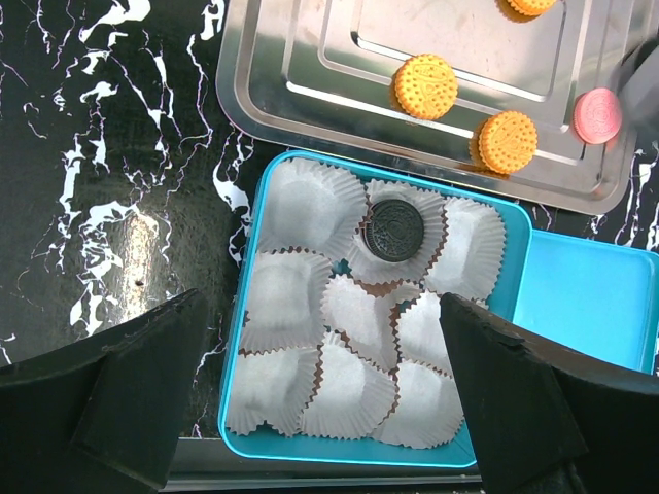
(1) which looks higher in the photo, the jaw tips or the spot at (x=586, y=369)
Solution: The jaw tips are higher in the photo.
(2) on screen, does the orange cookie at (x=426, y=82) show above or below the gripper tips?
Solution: In the picture, the orange cookie at (x=426, y=82) is above the gripper tips.
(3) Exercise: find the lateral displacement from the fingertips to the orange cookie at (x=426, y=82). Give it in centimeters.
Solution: Roughly 7.1 centimeters right for the orange cookie at (x=426, y=82).
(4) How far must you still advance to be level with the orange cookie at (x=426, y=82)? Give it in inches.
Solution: 7.9 inches more.
